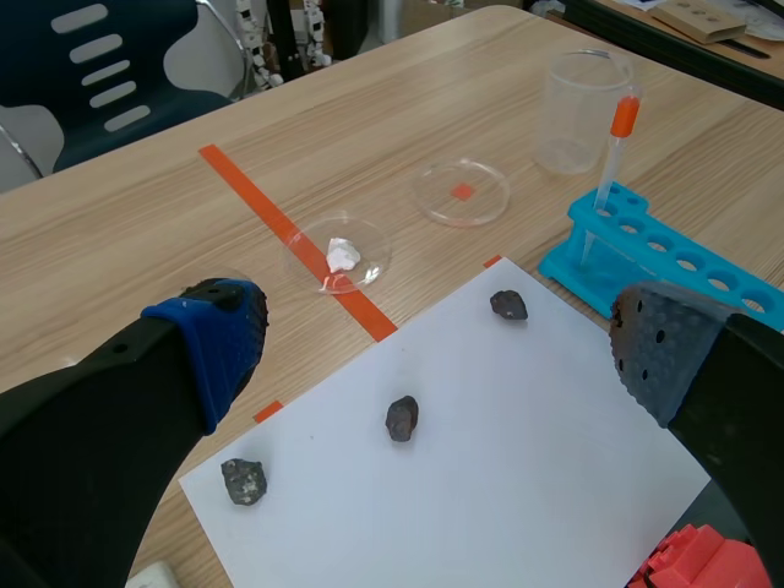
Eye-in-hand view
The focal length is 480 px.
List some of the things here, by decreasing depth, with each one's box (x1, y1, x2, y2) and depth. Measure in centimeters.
1. dark blue chair: [0, 0, 249, 172], 98.2 cm
2. clear petri dish: [413, 158, 510, 227], 46.5 cm
3. clear plastic beaker: [534, 49, 633, 174], 41.9 cm
4. clear petri dish: [284, 212, 392, 294], 41.9 cm
5. white powder chunk: [326, 238, 361, 273], 39.7 cm
6. dark gray rock: [490, 290, 528, 321], 35.8 cm
7. blue test tube rack: [539, 183, 784, 331], 32.6 cm
8. white paper sheet: [181, 260, 708, 588], 31.1 cm
9. dark gray rock: [386, 396, 419, 442], 30.1 cm
10. dark gray rock: [221, 458, 267, 506], 27.9 cm
11. dropper with orange bulb: [581, 87, 641, 265], 27.3 cm
12. red plastic object: [628, 524, 772, 588], 23.8 cm

